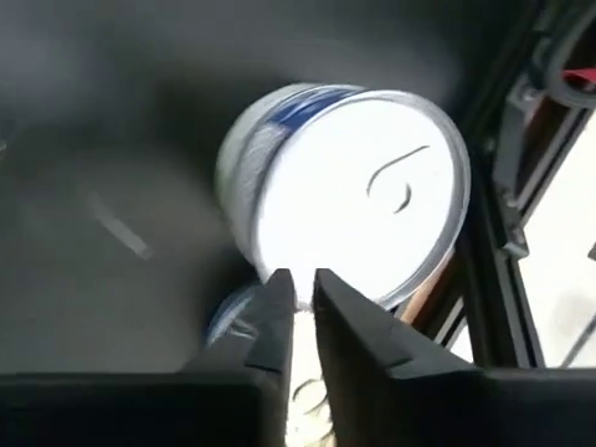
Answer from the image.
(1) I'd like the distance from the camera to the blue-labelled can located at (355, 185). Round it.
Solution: It's 15 cm away.
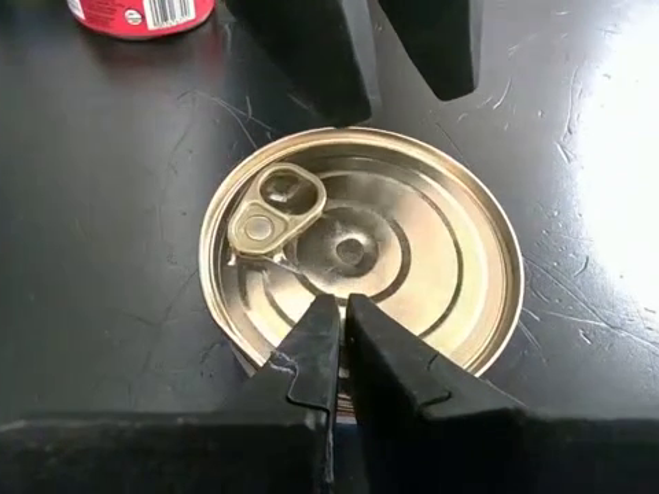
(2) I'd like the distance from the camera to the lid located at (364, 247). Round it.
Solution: It's 12 cm away.
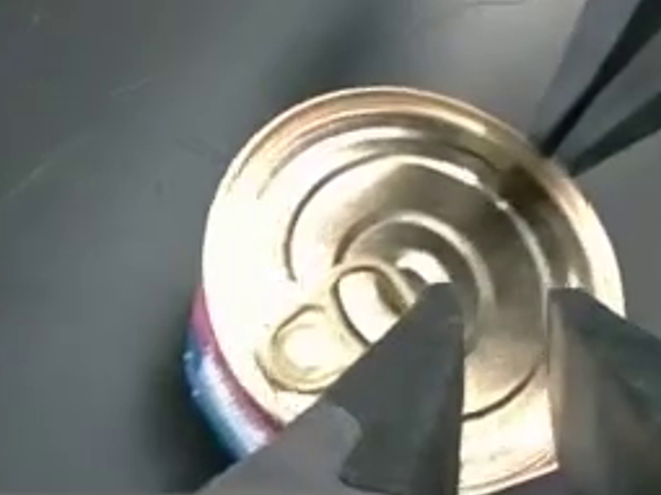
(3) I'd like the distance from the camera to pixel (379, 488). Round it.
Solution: It's 6 cm away.
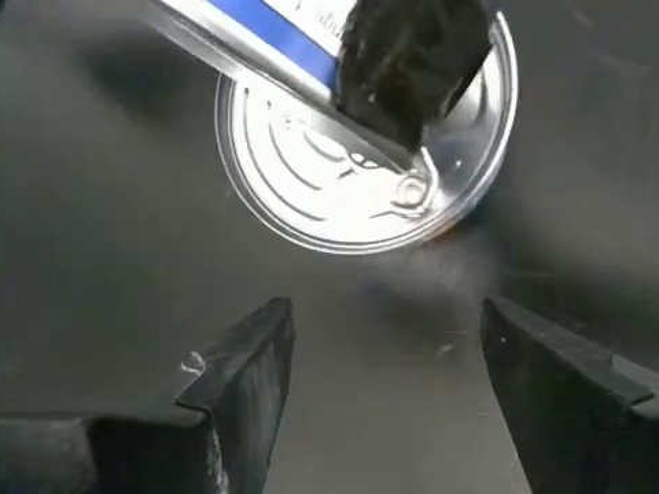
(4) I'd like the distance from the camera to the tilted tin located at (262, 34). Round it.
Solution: It's 7 cm away.
